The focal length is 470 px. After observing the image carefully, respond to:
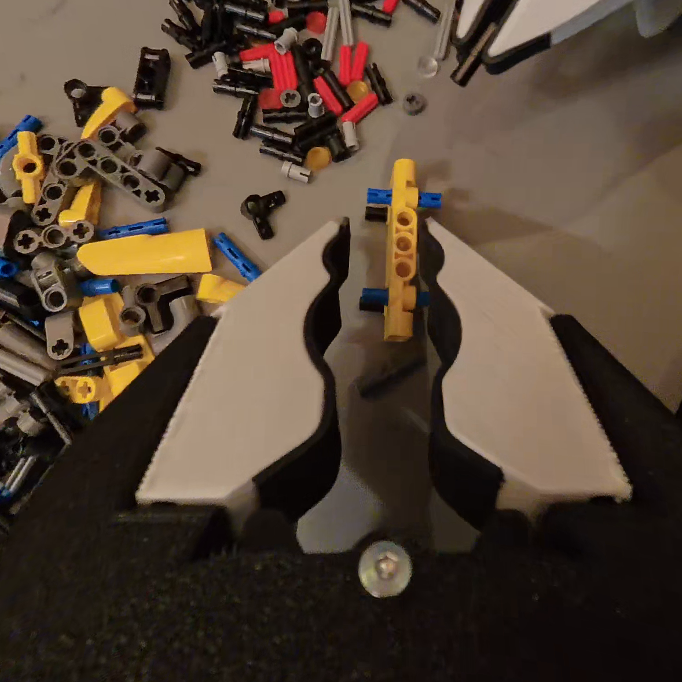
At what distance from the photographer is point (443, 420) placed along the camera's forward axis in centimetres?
7.5

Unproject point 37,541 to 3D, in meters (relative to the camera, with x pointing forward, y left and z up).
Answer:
(0.067, 0.037, -0.024)

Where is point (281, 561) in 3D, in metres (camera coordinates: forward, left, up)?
(0.058, 0.006, -0.024)

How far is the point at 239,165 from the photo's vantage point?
0.165m

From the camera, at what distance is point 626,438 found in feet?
0.228

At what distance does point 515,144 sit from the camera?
0.163 meters

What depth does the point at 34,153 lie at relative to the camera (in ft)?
0.510

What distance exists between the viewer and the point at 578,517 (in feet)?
0.204

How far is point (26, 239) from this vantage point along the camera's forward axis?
155mm

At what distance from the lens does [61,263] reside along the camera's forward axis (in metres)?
0.154

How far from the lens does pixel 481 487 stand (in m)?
0.072

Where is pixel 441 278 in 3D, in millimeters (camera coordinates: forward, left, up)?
(104, -24, 15)
